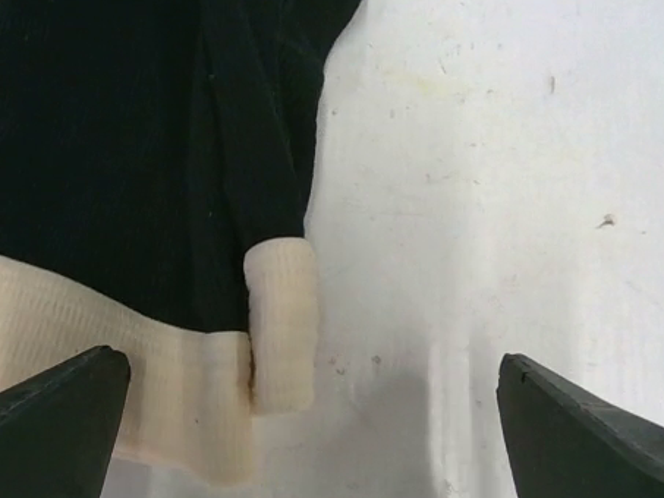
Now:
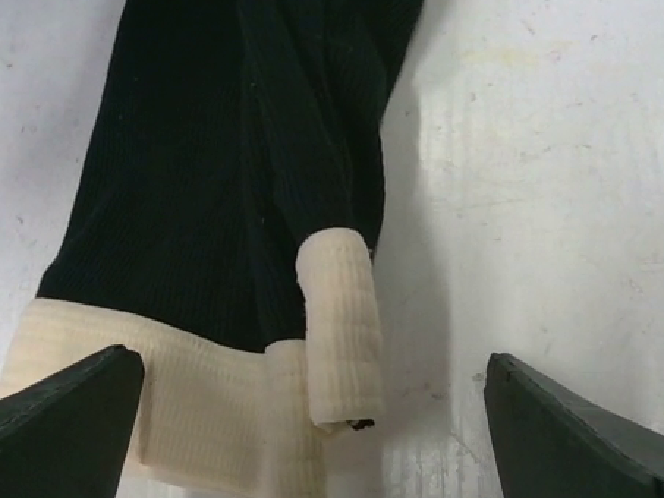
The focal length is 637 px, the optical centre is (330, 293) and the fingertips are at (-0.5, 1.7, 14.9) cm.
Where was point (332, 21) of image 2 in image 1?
[285, 21]
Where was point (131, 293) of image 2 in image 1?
[46, 248]
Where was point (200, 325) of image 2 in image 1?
[127, 295]
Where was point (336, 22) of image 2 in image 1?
[287, 23]
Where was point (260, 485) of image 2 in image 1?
[187, 458]
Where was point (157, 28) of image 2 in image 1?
out of view
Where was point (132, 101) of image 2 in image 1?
[43, 25]
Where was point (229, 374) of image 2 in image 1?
[160, 349]
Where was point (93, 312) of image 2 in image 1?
[5, 264]
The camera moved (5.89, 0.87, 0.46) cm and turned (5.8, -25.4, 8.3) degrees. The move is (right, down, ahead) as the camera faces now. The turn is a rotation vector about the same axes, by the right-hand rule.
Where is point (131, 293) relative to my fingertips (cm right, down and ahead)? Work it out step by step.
Same point in image 1: (46, 248)
Lens distortion: small
Without the rotation = (46, 248) rotated by (-5.8, 25.4, -8.3) degrees = (346, 333)
Parallax in x = 346 - 131 = 215 px
Pixels from centre = 346 - 330 = 16 px
Depth = (focal length × move right - pixels from centre × move ahead) / parallax = (637 × 5.89 - 16 × 0.46) / 215 = (3751.93 - 7.36) / 215 = 3744.57 / 215 = 17.4 cm
Right of the camera = (x - centre x) × depth / focal length = (131 - 330) × 17.4 / 637 = -5.4 cm
Down from the camera = (y - centre y) × depth / focal length = (293 - 293) × 17.4 / 637 = 0.0 cm
Offset = (right, down, depth) - fingertips = (-5.4, 0.0, 17.4) - (-0.5, 1.7, 14.9) = (-4.9, -1.7, 2.5) cm
Between the fingers? no
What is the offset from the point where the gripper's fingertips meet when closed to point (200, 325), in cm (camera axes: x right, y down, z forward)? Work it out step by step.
Same point in image 1: (127, 295)
Lens distortion: small
Without the rotation = (127, 295) rotated by (-5.8, 25.4, -8.3) degrees = (422, 367)
Parallax in x = 422 - 200 = 222 px
Pixels from centre = 422 - 330 = 92 px
Depth = (focal length × move right - pixels from centre × move ahead) / parallax = (637 × 5.89 - 92 × 0.46) / 222 = (3751.93 - 42.32) / 222 = 3709.61 / 222 = 16.7 cm
Right of the camera = (x - centre x) × depth / focal length = (200 - 330) × 16.7 / 637 = -3.4 cm
Down from the camera = (y - centre y) × depth / focal length = (325 - 293) × 16.7 / 637 = 0.8 cm
Offset = (right, down, depth) - fingertips = (-3.4, 0.8, 16.7) - (-0.5, 1.7, 14.9) = (-2.9, -0.9, 1.8) cm
Between the fingers? no
